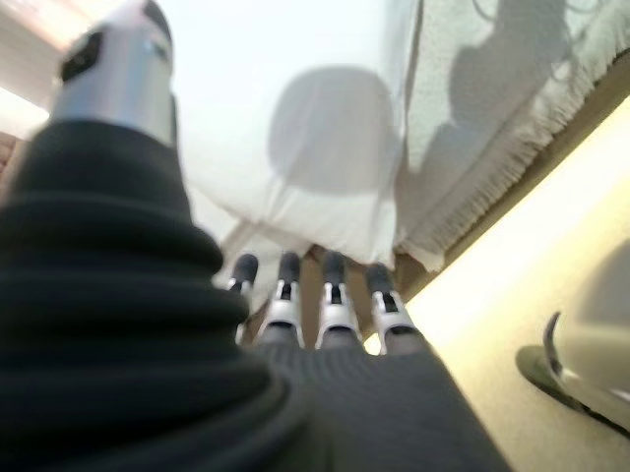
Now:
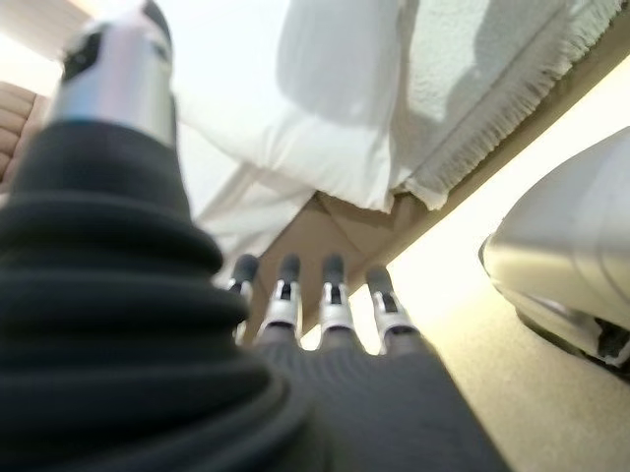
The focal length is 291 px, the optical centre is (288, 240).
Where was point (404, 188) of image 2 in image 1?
[401, 249]
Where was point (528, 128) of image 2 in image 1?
[514, 193]
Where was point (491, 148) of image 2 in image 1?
[482, 212]
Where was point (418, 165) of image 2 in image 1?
[413, 228]
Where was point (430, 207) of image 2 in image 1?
[429, 268]
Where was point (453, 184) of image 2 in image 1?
[447, 245]
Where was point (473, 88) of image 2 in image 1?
[462, 158]
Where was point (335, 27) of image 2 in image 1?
[330, 105]
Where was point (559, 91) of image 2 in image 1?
[540, 158]
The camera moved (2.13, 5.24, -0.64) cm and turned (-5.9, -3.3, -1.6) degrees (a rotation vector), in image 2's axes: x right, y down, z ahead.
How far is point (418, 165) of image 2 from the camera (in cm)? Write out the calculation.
In image 1: (413, 228)
Lens distortion: small
With the camera's turn undone = (413, 228) rotated by (5.9, 3.3, 1.6) degrees = (435, 201)
Parallax in y = 201 - 165 = 36 px
Pixels from centre = 201 - 240 = -39 px
Depth = (focal length × move down - pixels from centre × move ahead) / parallax = (291 × 5.24 - (-39) × (-0.64)) / 36 = (1524.84 - 24.96) / 36 = 1499.88 / 36 = 41.7 cm
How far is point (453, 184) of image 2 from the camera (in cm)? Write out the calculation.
In image 1: (447, 245)
Lens distortion: small
With the camera's turn undone = (447, 245) rotated by (5.9, 3.3, 1.6) degrees = (470, 219)
Parallax in y = 219 - 184 = 35 px
Pixels from centre = 219 - 240 = -21 px
Depth = (focal length × move down - pixels from centre × move ahead) / parallax = (291 × 5.24 - (-21) × (-0.64)) / 35 = (1524.84 - 13.44) / 35 = 1511.4 / 35 = 43.2 cm
